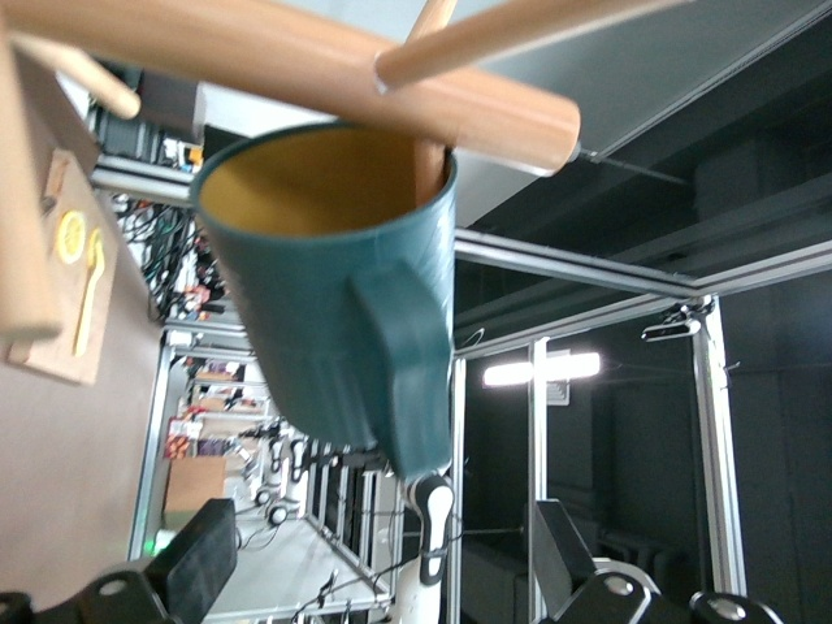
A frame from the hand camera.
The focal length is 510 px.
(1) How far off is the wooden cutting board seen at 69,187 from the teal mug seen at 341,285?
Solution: ~58.9 centimeters
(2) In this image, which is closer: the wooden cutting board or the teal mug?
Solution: The teal mug
